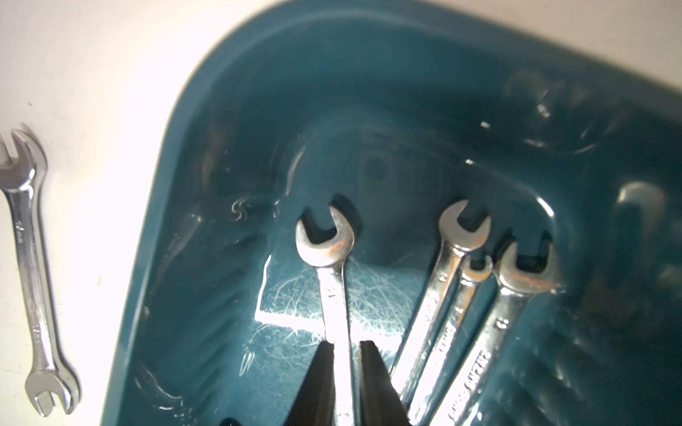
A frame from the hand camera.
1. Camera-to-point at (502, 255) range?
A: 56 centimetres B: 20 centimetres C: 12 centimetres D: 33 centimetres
C
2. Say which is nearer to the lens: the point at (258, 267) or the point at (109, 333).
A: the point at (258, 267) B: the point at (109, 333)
A
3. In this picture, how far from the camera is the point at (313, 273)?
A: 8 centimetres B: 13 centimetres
B
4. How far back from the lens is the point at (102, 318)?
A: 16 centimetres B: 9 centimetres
A
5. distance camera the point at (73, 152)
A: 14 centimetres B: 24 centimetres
A
